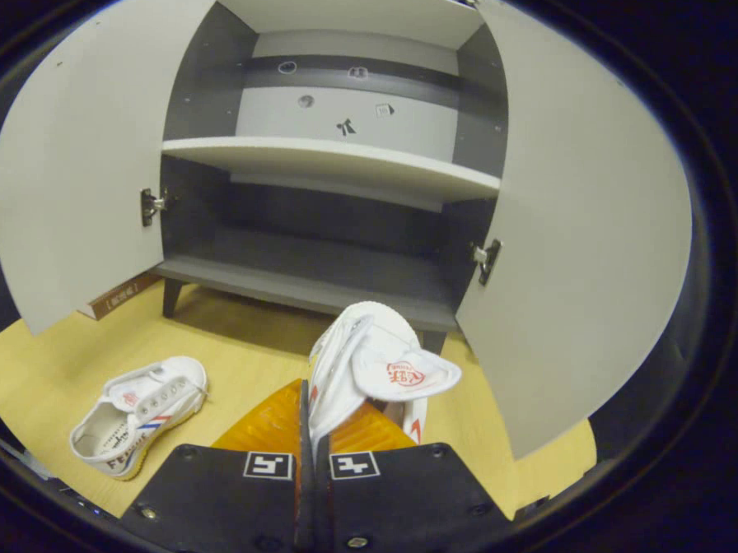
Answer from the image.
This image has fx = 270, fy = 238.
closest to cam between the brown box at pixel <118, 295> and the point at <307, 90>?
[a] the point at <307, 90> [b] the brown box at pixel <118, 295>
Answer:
[b]
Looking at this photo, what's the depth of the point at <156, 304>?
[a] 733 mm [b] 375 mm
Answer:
[b]
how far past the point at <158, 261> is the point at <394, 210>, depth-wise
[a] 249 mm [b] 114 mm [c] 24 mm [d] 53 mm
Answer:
[a]
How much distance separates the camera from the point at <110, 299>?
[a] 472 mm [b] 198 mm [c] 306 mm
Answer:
[c]
